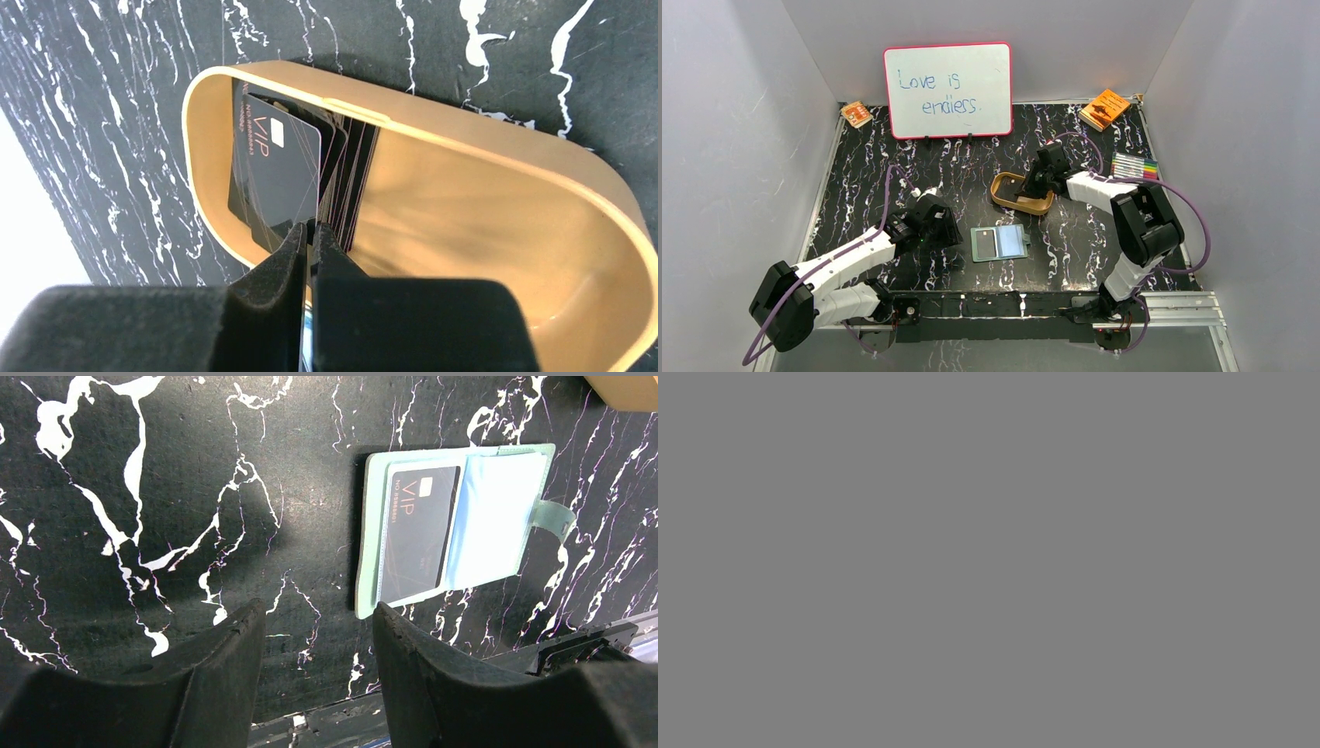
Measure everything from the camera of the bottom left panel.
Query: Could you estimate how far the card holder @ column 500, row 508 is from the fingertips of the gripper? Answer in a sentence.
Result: From the fingertips, the distance to the card holder @ column 500, row 508 comes to 159 mm.
